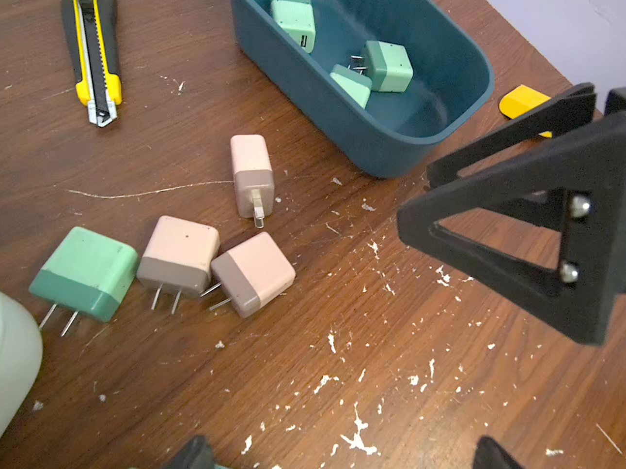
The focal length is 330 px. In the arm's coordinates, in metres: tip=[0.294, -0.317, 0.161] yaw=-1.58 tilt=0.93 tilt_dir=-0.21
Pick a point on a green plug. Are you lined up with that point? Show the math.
Green plug: pixel (84, 272)
Going straight down, the gripper lands at: (285, 429)
Error right in the picture ~ -0.130 m
Error up in the picture ~ 0.083 m
Picture right, in the arm's axes = (cos(yaw), sin(yaw)) = (cos(-1.58), sin(-1.58)) = (-0.009, -1.000)
Picture up, in the arm's axes = (-sin(yaw), cos(yaw)) = (1.000, -0.009)
Move = error right * picture right + error up * picture up = -0.130 * (-0.009, -1.000) + 0.083 * (1.000, -0.009) = (0.084, 0.129) m
Goal = tip + move = (0.294, -0.317) + (0.084, 0.129) = (0.378, -0.188) m
Length of the move = sqrt(0.084**2 + 0.129**2) = 0.154 m
Lined up (within 0.02 m)? 0.154 >= 0.02, so no
